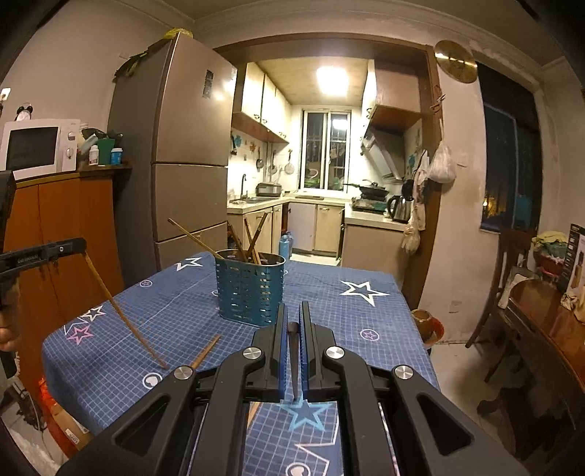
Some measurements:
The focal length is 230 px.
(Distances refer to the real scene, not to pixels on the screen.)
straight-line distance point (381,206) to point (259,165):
2.03 meters
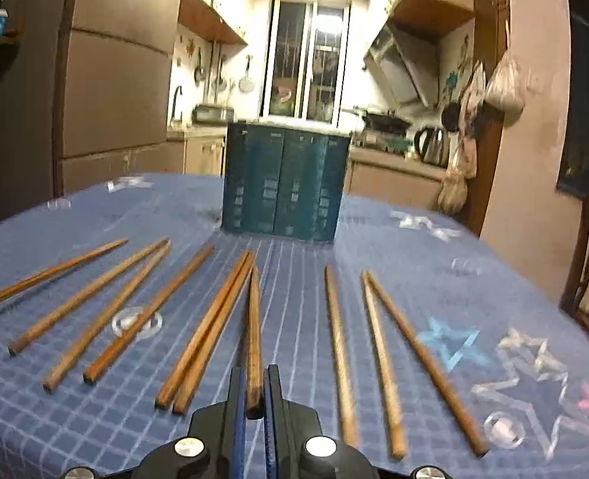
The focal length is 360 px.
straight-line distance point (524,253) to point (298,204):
1.46 meters
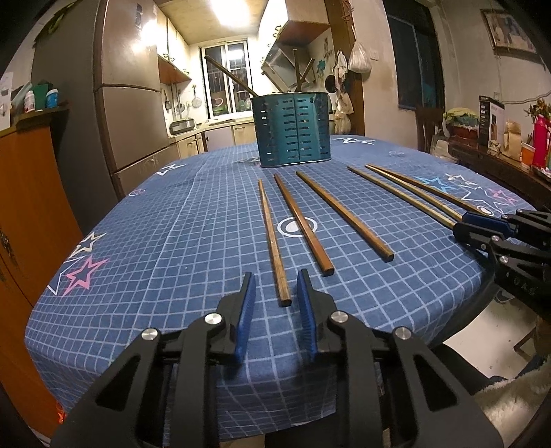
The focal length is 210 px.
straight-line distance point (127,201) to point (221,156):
0.32 meters
